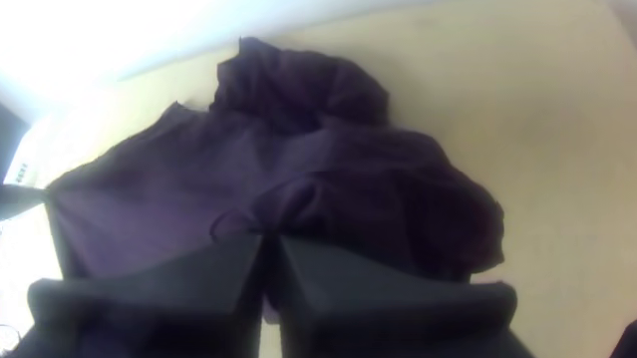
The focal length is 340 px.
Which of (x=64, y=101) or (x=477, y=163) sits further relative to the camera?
(x=64, y=101)

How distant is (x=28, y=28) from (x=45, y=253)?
687mm

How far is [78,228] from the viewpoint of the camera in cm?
34.5

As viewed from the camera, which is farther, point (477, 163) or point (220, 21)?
point (220, 21)

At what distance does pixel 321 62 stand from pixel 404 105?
0.113 metres

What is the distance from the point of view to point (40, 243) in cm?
54.0

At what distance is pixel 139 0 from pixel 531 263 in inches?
31.99

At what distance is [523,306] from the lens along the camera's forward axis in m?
0.248

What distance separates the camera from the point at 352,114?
364mm

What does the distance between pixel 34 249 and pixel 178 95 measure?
18.86 inches

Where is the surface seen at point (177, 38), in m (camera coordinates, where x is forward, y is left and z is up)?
(0.700, 0.323, 0.326)

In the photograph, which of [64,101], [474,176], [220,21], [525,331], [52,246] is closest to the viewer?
[525,331]

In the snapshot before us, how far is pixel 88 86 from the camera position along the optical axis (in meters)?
0.910

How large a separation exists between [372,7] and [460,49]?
0.849 feet

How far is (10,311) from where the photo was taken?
48.7 centimetres

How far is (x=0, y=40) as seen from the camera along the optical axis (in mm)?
706

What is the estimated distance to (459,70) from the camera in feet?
1.238

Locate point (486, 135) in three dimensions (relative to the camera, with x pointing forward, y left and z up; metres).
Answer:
(0.330, -0.180, 0.042)

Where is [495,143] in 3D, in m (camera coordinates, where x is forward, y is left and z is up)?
(0.323, -0.187, 0.033)

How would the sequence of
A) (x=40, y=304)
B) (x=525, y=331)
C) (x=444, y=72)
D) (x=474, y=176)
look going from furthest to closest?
(x=444, y=72) → (x=474, y=176) → (x=525, y=331) → (x=40, y=304)

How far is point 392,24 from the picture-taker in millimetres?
451

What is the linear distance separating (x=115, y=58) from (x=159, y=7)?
27.7 cm

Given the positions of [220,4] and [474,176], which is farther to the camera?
[220,4]
